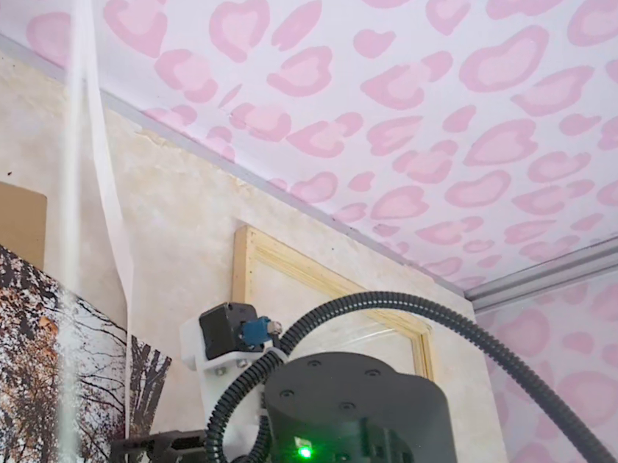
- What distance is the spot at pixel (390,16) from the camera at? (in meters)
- Estimated at 0.535 meters.
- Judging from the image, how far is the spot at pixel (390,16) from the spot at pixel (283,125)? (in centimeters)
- Roughly 14.8 centimeters.
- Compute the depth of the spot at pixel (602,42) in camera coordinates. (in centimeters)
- About 60.7 centimeters from the camera.
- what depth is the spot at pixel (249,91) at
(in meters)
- It's about 0.573 meters away.
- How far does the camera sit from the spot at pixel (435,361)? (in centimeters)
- Depth: 76.9 centimeters.
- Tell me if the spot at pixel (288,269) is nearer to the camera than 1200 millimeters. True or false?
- True.
